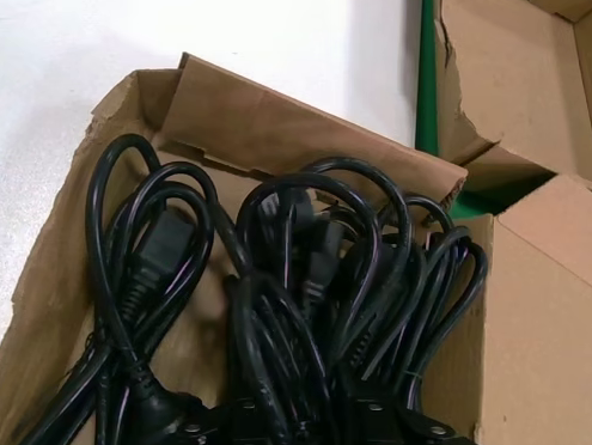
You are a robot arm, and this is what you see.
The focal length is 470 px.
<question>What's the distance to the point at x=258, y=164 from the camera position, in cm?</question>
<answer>27.0</answer>
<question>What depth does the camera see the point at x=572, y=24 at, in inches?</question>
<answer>18.8</answer>
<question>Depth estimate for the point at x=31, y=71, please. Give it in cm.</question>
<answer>25.4</answer>
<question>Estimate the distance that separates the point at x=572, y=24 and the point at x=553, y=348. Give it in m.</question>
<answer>0.354</answer>
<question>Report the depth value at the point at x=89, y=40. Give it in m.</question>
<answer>0.273</answer>
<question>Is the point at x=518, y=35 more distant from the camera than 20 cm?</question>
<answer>Yes.</answer>
